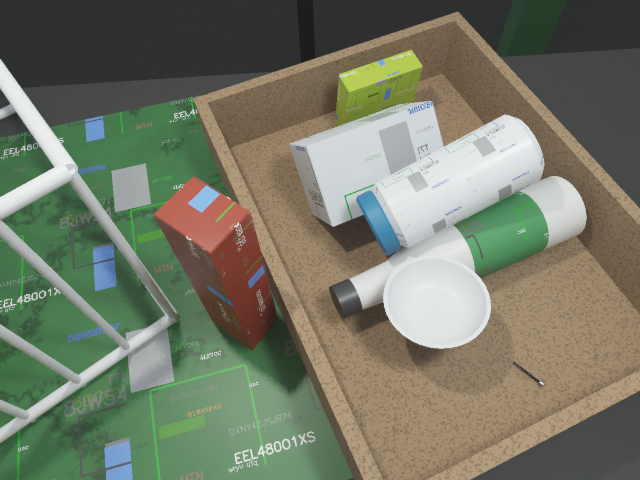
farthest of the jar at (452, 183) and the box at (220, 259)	The jar
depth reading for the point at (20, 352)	18.1 inches
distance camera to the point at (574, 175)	18.6 inches
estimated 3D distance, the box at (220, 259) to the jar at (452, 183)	7.5 inches
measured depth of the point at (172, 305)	18.5 inches
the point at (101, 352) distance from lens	18.0 inches
